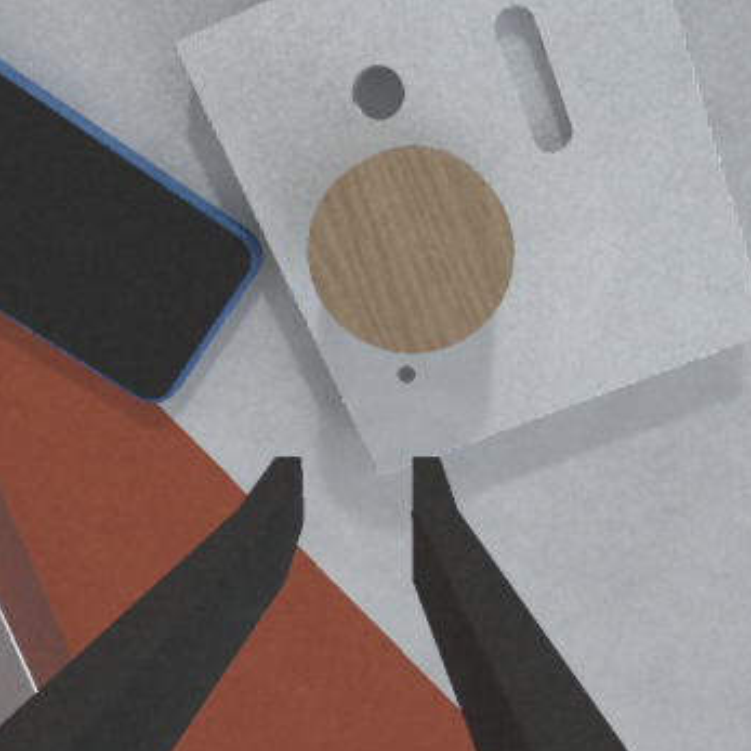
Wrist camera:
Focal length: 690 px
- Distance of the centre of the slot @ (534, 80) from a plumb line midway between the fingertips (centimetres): 8.4
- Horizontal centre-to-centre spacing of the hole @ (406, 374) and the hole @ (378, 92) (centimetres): 8.5
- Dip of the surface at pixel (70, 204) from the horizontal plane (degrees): 0
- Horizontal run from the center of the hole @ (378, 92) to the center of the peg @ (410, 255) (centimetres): 4.2
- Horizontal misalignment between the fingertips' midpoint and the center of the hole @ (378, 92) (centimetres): 7.0
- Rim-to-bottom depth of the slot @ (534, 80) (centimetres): 0.5
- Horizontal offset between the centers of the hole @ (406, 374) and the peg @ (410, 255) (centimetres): 4.4
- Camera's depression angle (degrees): 69
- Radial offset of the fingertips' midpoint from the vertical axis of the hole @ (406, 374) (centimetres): 1.6
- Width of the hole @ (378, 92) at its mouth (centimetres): 1.5
